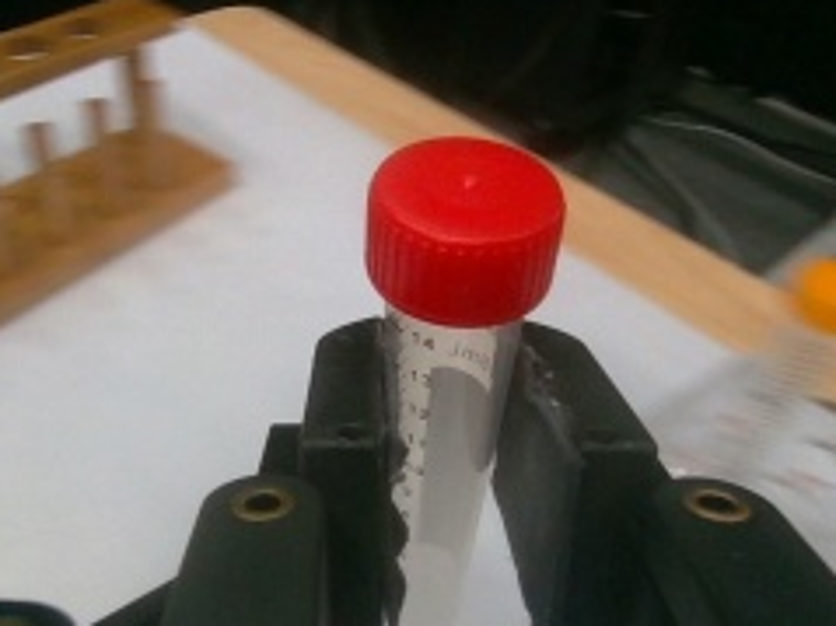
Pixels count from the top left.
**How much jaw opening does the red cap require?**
0.7 in

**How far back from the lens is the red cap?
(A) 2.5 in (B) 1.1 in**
(A) 2.5 in

